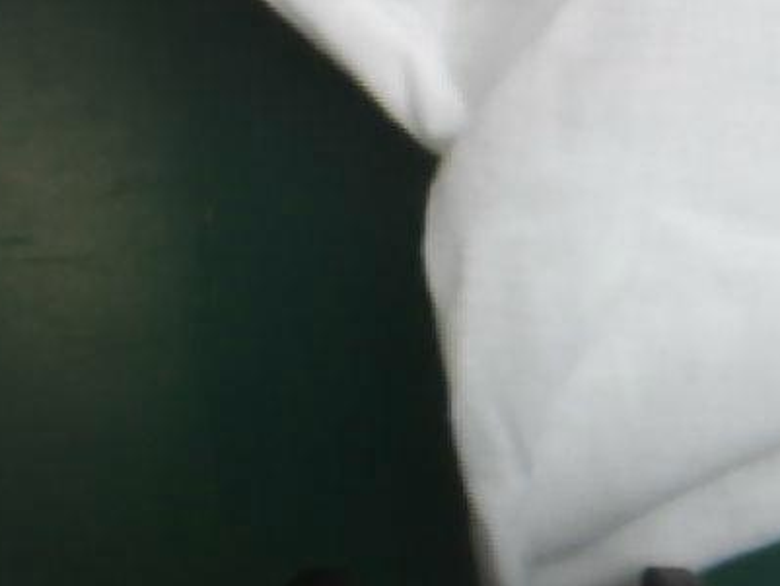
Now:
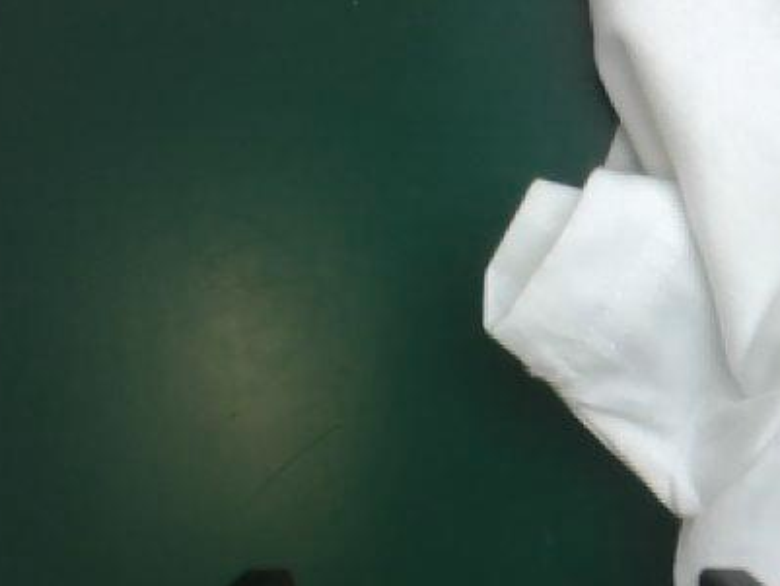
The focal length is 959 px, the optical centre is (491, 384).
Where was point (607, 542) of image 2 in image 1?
[319, 228]
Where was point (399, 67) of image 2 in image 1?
out of view
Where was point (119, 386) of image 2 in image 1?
out of view
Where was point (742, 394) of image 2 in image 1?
out of view
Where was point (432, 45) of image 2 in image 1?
out of view
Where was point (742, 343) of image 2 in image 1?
out of view
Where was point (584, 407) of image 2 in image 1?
out of view
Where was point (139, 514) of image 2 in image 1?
out of view
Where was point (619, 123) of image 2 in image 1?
out of view
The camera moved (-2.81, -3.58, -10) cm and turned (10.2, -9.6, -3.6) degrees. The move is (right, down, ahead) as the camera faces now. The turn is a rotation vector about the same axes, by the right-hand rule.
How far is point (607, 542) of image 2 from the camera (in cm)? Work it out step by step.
Match in image 1: (319, 228)
Lens distortion: small
Corrected for the turn = (319, 228) rotated by (-10.2, 9.6, 3.6) degrees = (487, 396)
Parallax in y = 396 − 542 = -146 px
Pixels from centre = 396 − 384 = 12 px
Depth = (focal length × move down − pixels from centre × move ahead) ÷ parallax = (959 × (-3.58) − 12 × (-10)) ÷ (-146) = (-3433.22 − (-120)) ÷ (-146) = -3313.22 ÷ (-146) = 22.7 cm
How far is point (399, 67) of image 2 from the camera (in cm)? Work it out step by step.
Match in image 1: out of view, so can't triangulate
Depth by eye ≈ 21.8 cm
